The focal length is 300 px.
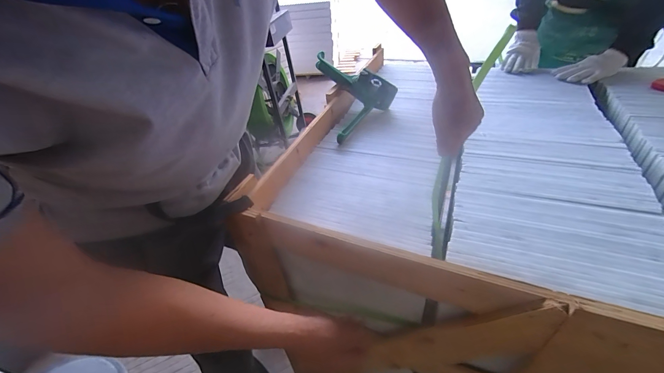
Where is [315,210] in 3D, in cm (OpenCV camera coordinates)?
(-3.2, 4.7, 56.6)

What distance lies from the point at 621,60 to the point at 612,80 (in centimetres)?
12.3

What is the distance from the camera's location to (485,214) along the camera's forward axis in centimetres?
52.6

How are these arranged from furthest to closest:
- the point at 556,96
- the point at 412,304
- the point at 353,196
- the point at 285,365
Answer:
the point at 285,365, the point at 556,96, the point at 353,196, the point at 412,304

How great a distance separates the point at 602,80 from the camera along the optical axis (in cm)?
91.0

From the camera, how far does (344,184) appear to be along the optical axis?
2.051 feet

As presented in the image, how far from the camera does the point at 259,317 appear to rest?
1.181ft

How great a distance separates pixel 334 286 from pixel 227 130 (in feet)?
1.19

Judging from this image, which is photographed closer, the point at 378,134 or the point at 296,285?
the point at 296,285

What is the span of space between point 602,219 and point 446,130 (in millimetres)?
303

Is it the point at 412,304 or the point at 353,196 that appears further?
the point at 353,196

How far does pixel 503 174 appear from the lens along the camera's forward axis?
605 mm

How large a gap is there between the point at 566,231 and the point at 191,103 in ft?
1.85

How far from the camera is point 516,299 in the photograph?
14.05 inches

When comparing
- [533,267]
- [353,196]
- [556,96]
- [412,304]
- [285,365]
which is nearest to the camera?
[533,267]

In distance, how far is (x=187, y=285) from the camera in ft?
1.14

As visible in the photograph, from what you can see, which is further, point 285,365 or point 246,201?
point 285,365

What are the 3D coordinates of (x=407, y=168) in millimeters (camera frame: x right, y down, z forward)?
(164, -39, 646)

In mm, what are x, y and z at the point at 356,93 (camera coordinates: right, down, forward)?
(71, -270, 865)

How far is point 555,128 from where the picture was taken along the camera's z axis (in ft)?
2.41

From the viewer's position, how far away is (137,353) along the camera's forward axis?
0.30m

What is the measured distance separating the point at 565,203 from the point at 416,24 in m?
0.41

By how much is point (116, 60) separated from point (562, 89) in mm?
1112
